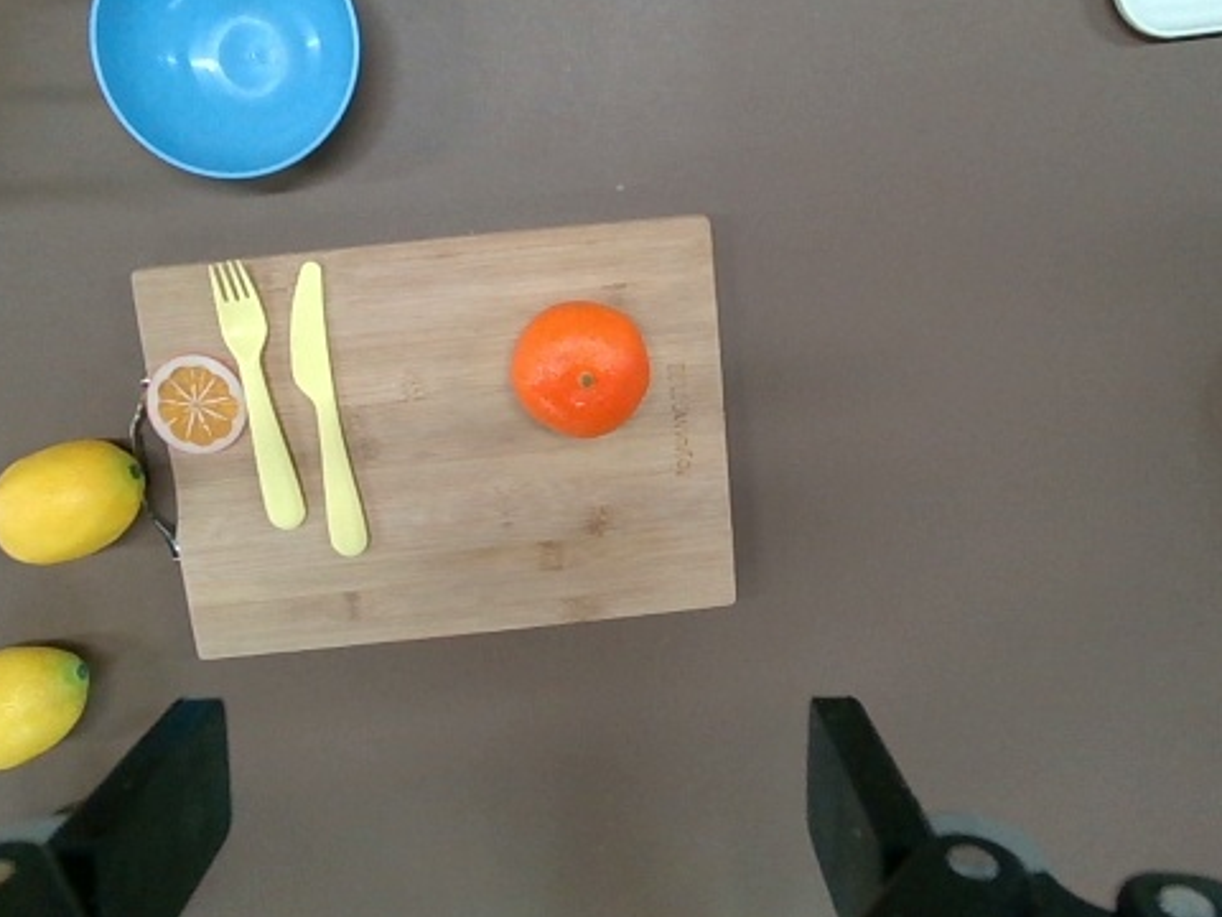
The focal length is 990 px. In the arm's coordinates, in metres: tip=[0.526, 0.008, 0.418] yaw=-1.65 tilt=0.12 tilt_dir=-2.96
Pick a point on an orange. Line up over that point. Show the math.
Orange: at (579, 355)
Going straight down, the gripper lands at: (541, 323)
Error right in the picture ≈ 0.019 m
Error up in the picture ≈ -0.015 m
Picture right, in the arm's axes = (cos(yaw), sin(yaw)) = (cos(-1.65), sin(-1.65)) = (-0.079, -0.997)
Picture up, in the arm's axes = (-sin(yaw), cos(yaw)) = (0.997, -0.079)
Move = error right × picture right + error up × picture up = 0.019 × (-0.079, -0.997) + (-0.015) × (0.997, -0.079) = (-0.016, -0.018) m
Target = tip + move = (0.526, 0.008) + (-0.016, -0.018) = (0.510, -0.010) m
Length of the move = √((-0.016)² + (-0.018)²) = 0.024 m
Already lined up (within 0.02 m)? 0.024 ≥ 0.02, so no
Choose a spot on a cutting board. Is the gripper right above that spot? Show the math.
Cutting board: at (510, 526)
Going straight down, the gripper lands at: (541, 323)
Error right in the picture ≈ -0.024 m
Error up in the picture ≈ -0.128 m
Picture right, in the arm's axes = (cos(yaw), sin(yaw)) = (cos(-1.65), sin(-1.65)) = (-0.079, -0.997)
Picture up, in the arm's axes = (-sin(yaw), cos(yaw)) = (0.997, -0.079)
Move = error right × picture right + error up × picture up = -0.024 × (-0.079, -0.997) + (-0.128) × (0.997, -0.079) = (-0.126, 0.034) m
Target = tip + move = (0.526, 0.008) + (-0.126, 0.034) = (0.400, 0.042) m
Length of the move = √((-0.126)² + 0.034²) = 0.131 m
Lined up (within 0.02 m)? 0.131 ≥ 0.02, so no
